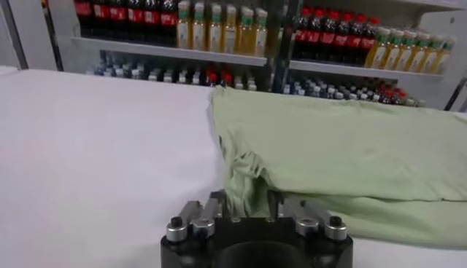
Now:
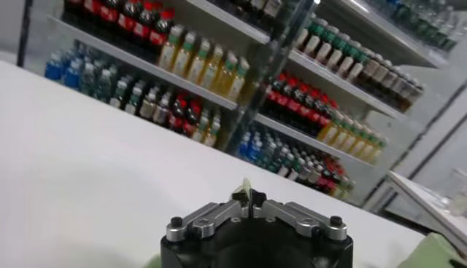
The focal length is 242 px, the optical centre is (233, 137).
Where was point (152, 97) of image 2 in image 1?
[183, 80]
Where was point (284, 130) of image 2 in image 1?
[325, 69]
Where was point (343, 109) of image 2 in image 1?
[386, 25]
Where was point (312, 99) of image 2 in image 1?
[347, 24]
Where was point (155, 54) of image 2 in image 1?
[171, 37]
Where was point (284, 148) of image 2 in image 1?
[330, 89]
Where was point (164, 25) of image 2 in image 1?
[171, 4]
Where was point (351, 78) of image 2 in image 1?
out of view
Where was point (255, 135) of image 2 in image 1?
[295, 86]
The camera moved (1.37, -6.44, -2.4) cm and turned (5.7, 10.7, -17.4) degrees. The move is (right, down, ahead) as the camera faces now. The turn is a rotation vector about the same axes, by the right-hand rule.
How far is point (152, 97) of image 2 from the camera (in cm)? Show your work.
Match in image 1: (183, 80)
Lens distortion: small
Without the rotation = (183, 80) rotated by (-5.7, -10.7, 17.4) degrees = (153, 83)
Disparity in y = 83 - 97 = -14 px
Pixels from centre = 83 - 137 = -54 px
Depth = (focal length × move down - pixels from centre × move ahead) / disparity = (242 × (-6.44) - (-54) × (-2.4)) / (-14) = (-1558.48 - 129.6) / (-14) = -1688.08 / (-14) = 120.6 cm
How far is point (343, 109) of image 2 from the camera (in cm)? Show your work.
Match in image 1: (386, 25)
Lens distortion: small
Without the rotation = (386, 25) rotated by (-5.7, -10.7, 17.4) degrees = (345, 100)
Disparity in y = 100 - 109 = -9 px, too small to triangulate
Depth by eye ≈ 158.6 cm
